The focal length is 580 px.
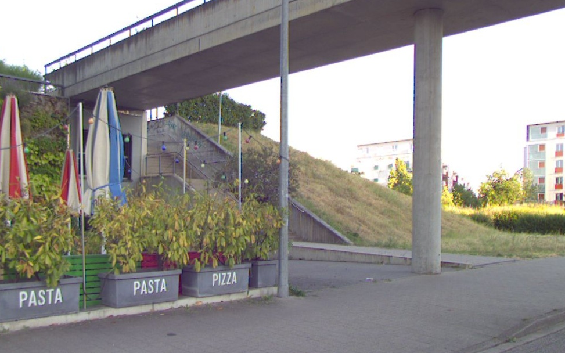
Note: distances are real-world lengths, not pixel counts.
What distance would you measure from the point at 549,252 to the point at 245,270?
40.8 feet

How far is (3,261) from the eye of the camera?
21.2 ft

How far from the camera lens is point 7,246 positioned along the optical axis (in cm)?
619

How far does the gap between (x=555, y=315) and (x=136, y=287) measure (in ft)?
18.1

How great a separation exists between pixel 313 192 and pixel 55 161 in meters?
10.4

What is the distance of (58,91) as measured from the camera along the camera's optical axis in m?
21.8

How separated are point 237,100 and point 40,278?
24639 mm

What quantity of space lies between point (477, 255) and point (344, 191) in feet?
37.3

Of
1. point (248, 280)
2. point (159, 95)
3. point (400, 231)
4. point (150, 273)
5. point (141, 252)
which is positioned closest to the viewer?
point (150, 273)

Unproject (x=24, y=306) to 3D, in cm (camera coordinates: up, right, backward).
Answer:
(-140, -289, -614)

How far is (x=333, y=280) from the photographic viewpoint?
10.8 meters

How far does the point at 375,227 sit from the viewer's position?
23014 mm

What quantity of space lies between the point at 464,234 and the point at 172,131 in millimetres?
14133

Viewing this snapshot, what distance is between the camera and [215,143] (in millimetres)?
25375

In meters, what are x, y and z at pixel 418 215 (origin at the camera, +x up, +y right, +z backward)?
(-0.81, 2.91, -12.77)

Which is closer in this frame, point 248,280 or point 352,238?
point 248,280

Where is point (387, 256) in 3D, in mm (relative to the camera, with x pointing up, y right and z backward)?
(-2045, 2706, -15358)

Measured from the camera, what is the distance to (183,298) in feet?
25.7

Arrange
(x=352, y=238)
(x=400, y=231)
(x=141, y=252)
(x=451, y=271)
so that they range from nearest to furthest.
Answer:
(x=141, y=252) < (x=451, y=271) < (x=352, y=238) < (x=400, y=231)

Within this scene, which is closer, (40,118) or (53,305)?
(53,305)

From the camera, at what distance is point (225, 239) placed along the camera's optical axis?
26.3 feet

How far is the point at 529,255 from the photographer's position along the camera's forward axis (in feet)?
55.2
